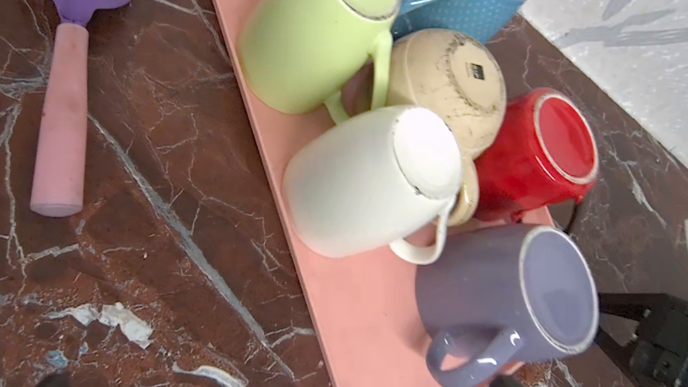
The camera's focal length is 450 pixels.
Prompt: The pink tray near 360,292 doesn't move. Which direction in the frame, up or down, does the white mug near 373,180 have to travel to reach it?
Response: down

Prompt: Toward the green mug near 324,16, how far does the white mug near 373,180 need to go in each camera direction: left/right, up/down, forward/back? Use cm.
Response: left: 2.5 cm, up: 8.7 cm and forward: 1.6 cm

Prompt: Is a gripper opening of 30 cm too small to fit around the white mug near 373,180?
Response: no

